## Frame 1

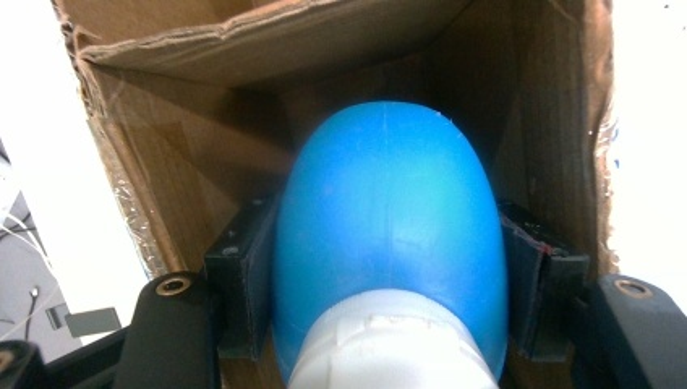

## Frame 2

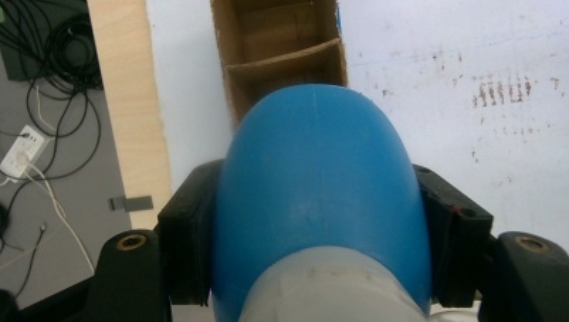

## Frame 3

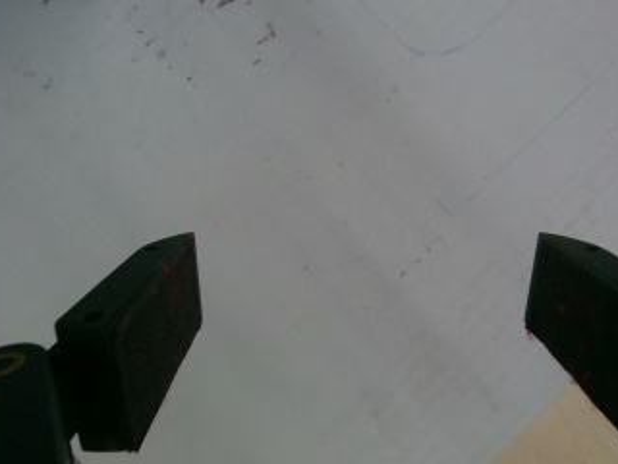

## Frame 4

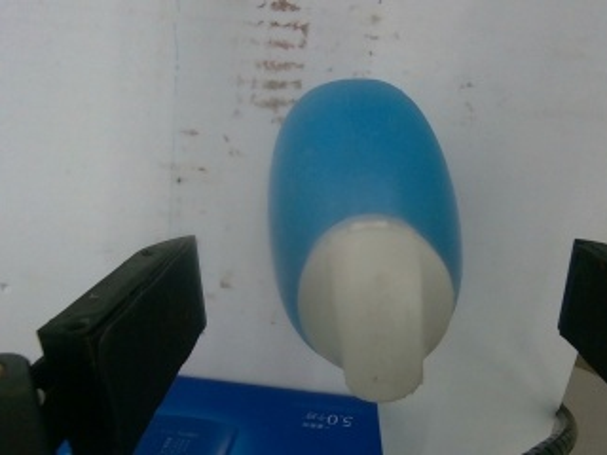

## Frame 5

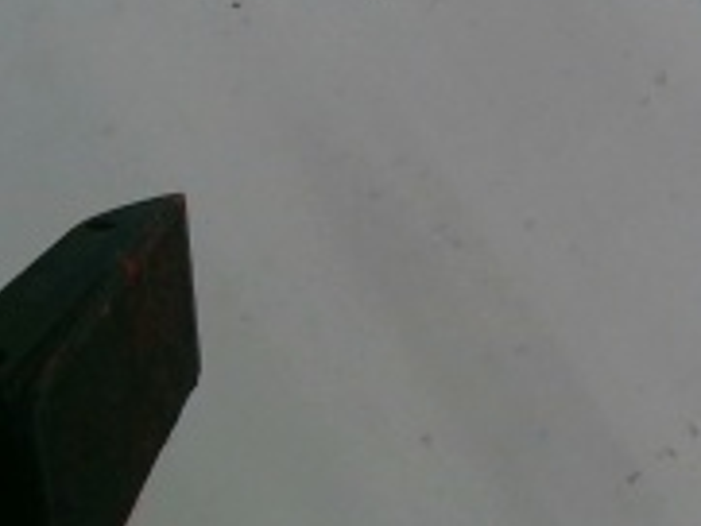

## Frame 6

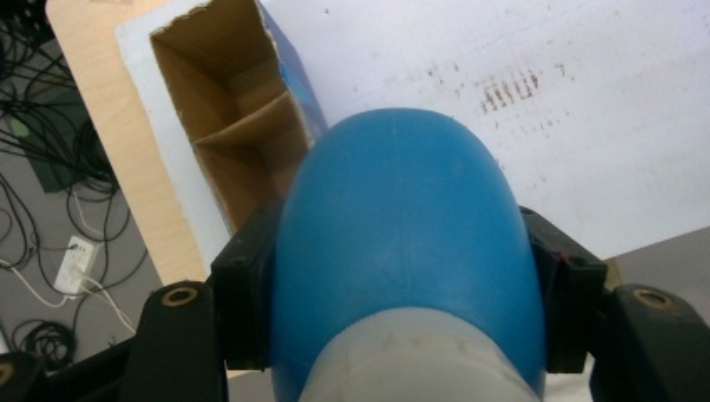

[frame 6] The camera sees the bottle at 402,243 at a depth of 2.8 inches.
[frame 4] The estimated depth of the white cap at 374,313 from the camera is 3.0 inches.
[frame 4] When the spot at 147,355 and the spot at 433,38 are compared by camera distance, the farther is the spot at 433,38.
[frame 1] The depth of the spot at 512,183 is 3.9 inches.
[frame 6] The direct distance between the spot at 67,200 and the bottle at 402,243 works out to 61.8 inches.
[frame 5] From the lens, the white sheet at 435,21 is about 9.1 inches away.
